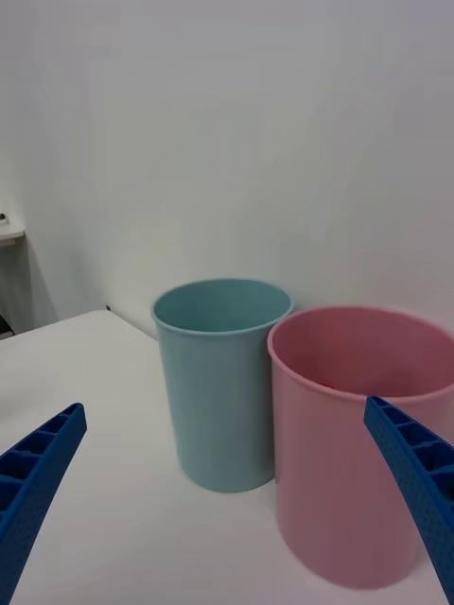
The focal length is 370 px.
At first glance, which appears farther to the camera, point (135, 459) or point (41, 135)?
point (41, 135)

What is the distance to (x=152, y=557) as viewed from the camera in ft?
1.249

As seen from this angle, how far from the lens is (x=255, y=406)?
1.317 ft

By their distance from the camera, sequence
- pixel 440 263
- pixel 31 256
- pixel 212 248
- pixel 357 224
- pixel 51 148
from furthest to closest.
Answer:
pixel 31 256
pixel 51 148
pixel 212 248
pixel 357 224
pixel 440 263

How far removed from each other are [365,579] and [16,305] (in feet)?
7.388

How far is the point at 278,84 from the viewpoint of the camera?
40.8cm

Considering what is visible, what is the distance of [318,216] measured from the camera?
41.9cm

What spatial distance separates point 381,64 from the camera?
1.063 feet

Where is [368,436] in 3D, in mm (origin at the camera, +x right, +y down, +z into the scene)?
(106, 95, 269)

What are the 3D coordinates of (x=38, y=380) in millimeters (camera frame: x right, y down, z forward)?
(-350, 143, 700)

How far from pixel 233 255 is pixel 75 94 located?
0.559 m

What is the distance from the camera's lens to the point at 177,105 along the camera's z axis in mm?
547

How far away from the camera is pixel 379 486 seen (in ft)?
0.952

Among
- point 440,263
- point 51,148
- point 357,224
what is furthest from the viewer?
point 51,148

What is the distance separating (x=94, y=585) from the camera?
359 mm

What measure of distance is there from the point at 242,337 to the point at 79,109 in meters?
0.707

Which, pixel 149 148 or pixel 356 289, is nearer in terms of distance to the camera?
pixel 356 289

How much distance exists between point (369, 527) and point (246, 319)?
276mm

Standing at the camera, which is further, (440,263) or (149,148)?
(149,148)

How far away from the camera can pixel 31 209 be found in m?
1.313

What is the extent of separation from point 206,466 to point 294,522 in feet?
0.400

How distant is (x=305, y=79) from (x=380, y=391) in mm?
340

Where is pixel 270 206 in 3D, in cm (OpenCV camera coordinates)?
(6.0, -12.4, 46.8)
